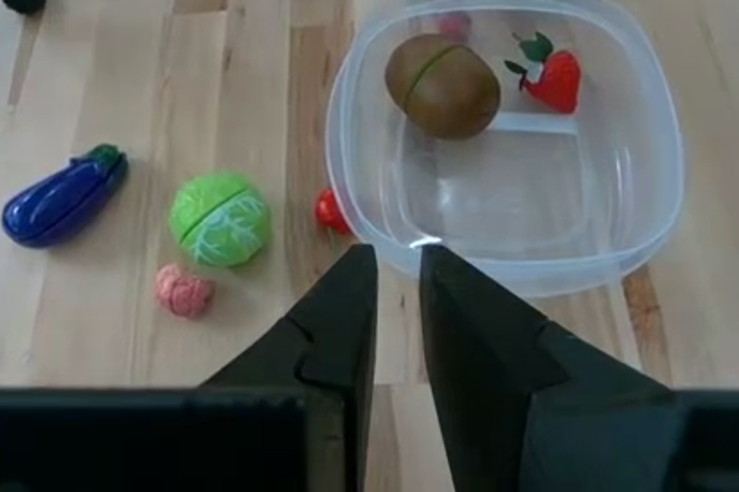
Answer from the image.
After turning the image 90 degrees clockwise, is the brown kiwi above or below the green leafy ball?
below

If a box is put right beside the brown kiwi on its right-hand side in the picture, is it horizontally closer to the purple eggplant than the brown kiwi is?
no

Which side of the gripper, from the camera's view, would a correct description put the green leafy ball on, left or right?
left

From the wrist camera's view, on which side of the gripper, right or left, could another object sit without sharing the purple eggplant's side?
right

